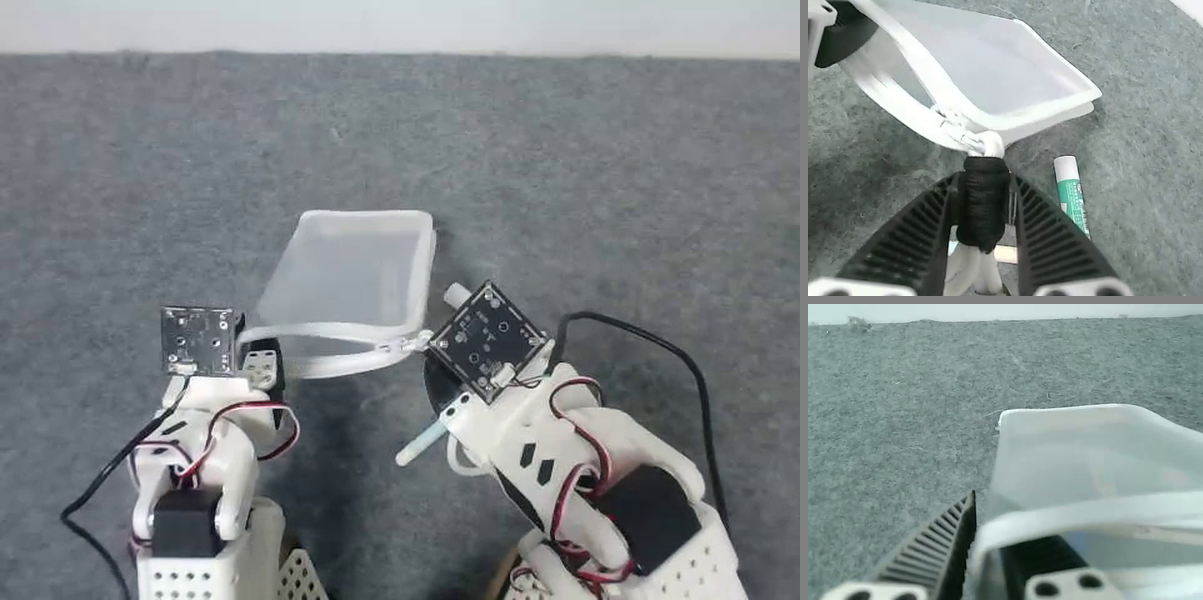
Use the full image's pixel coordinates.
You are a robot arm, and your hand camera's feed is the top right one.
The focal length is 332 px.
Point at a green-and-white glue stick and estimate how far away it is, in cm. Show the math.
Location: (1074, 196)
Edges: (1060, 200), (1082, 196)
Size in the image = √((1082 − 1060)² + (200 − 196)²) = 22 px
Physical size ≈ 1.9 cm
Distance = focal length × physical size ÷ size in the image = 332 × 1.9 ÷ 22 = 28.7 cm
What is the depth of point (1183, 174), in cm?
32.5
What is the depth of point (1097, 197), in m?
0.300
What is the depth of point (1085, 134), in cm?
32.5
